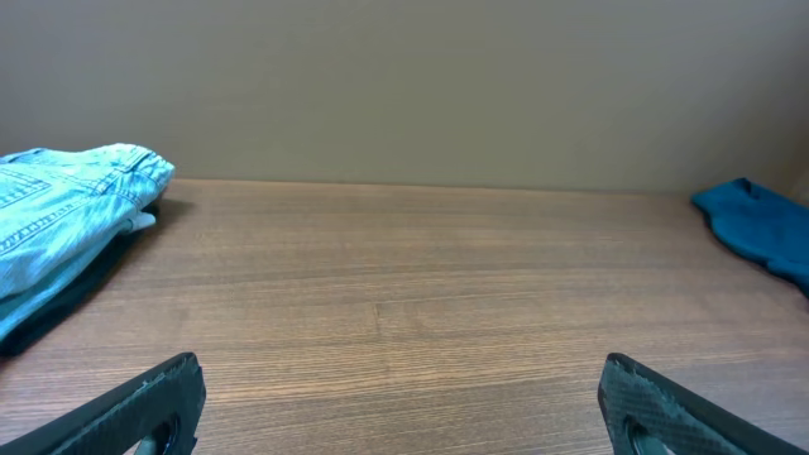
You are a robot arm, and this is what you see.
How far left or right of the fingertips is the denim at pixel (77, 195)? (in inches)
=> left 12.2 in
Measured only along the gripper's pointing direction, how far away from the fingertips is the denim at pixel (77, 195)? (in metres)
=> roughly 0.286 m
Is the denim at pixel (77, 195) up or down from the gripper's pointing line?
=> down
